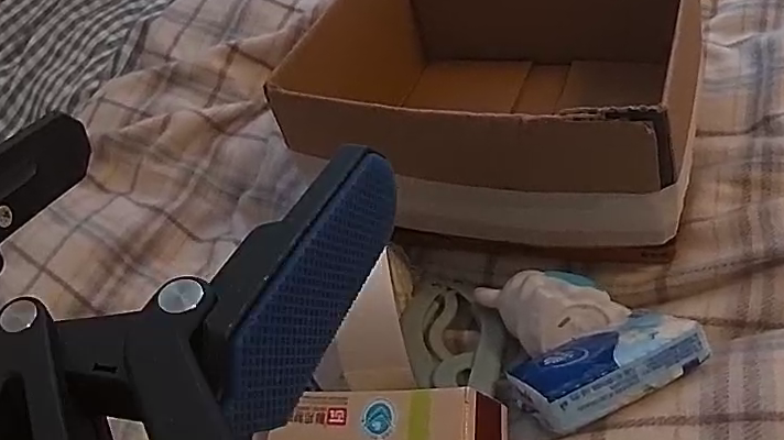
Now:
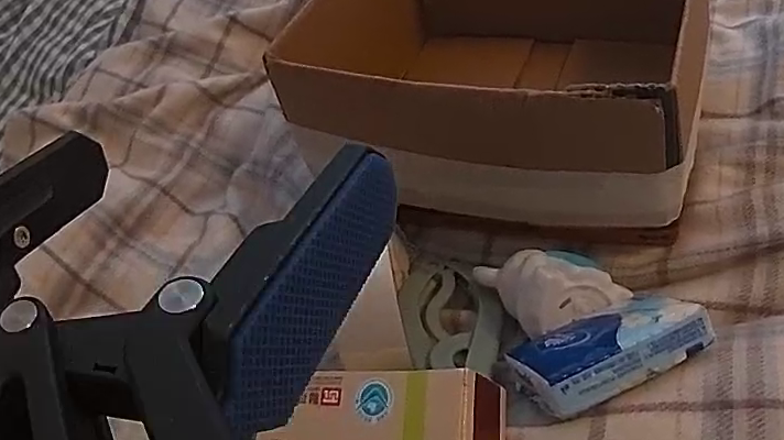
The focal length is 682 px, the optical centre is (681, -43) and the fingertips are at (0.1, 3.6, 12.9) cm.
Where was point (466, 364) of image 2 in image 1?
[468, 383]
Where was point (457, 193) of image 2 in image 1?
[457, 215]
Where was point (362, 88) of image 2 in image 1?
[362, 115]
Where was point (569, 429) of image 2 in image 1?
out of view
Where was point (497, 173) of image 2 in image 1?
[496, 195]
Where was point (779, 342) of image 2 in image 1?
[775, 356]
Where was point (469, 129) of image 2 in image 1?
[467, 153]
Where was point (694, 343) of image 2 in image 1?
[690, 359]
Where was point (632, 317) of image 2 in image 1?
[629, 334]
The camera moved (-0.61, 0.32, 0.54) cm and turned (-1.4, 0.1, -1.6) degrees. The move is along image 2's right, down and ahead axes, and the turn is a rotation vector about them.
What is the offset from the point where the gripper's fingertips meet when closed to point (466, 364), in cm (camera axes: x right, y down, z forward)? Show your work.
In image 1: (468, 383)
Lens distortion: too large to triangulate
Estimated depth ≈ 24.4 cm
Right of the camera ≈ -9.2 cm
Down from the camera ≈ 17.5 cm
Offset = (right, down, depth) − fingertips = (-9.2, 17.5, 24.4) − (0.1, 3.6, 12.9) = (-9.3, 13.9, 11.5) cm
If I closed now, would that point be between the fingertips? no
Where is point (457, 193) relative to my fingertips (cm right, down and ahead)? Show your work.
In image 1: (457, 215)
Lens distortion: too large to triangulate
Estimated depth ≈ 32.2 cm
Right of the camera ≈ -11.5 cm
Down from the camera ≈ 12.1 cm
Offset = (right, down, depth) − fingertips = (-11.5, 12.1, 32.2) − (0.1, 3.6, 12.9) = (-11.6, 8.5, 19.3) cm
If I closed now, would that point be between the fingertips? no
